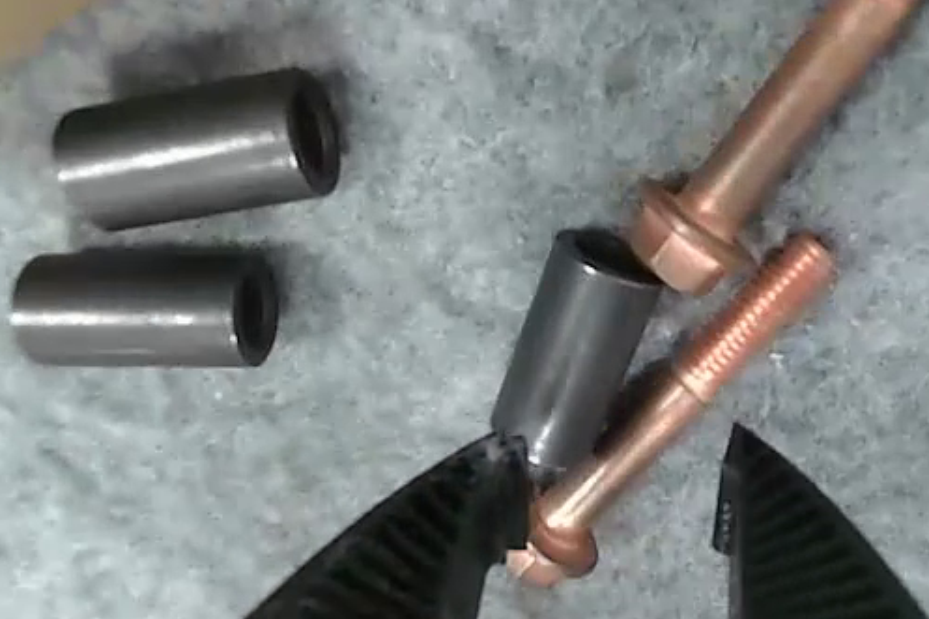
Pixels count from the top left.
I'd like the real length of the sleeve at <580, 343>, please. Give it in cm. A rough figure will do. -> 4 centimetres
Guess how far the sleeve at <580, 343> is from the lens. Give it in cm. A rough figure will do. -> 13 centimetres
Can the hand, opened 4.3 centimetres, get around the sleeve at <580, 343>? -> yes
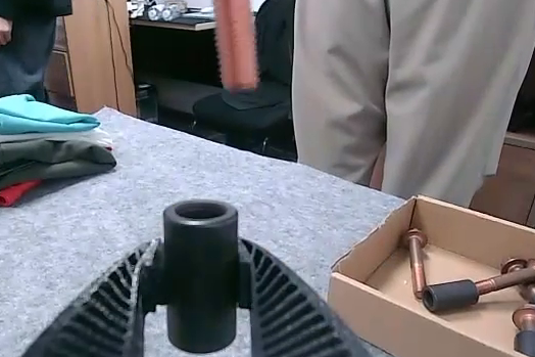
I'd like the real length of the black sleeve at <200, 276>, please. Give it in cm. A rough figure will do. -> 4 centimetres
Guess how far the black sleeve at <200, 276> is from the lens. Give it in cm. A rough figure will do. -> 12 centimetres
